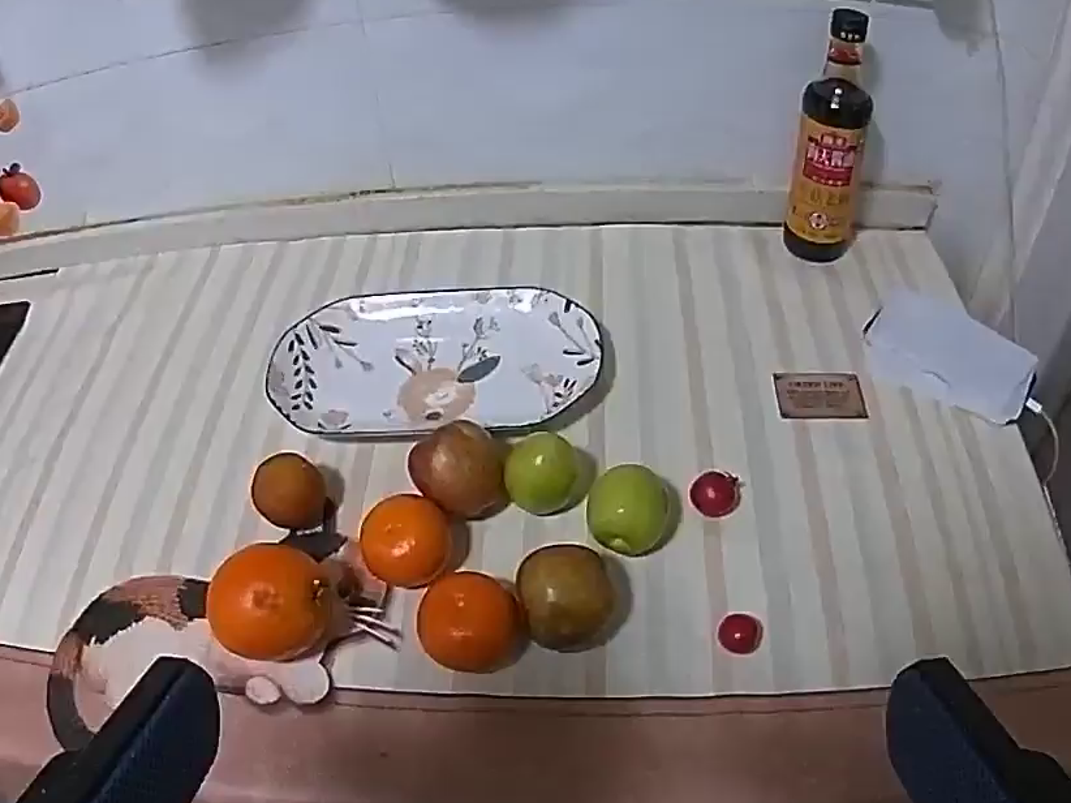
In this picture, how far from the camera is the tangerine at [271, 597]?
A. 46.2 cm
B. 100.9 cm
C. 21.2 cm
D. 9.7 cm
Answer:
A. 46.2 cm
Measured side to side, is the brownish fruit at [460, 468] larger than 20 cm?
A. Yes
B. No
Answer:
B. No
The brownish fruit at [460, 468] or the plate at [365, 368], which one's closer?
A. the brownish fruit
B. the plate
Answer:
A. the brownish fruit
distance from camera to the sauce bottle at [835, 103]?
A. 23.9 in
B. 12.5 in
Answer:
A. 23.9 in
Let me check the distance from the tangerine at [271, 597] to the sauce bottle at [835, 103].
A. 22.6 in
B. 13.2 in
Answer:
A. 22.6 in
